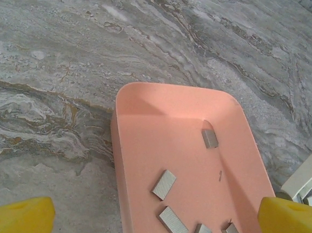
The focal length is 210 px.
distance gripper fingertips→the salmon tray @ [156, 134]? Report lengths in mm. Something like 118 mm.
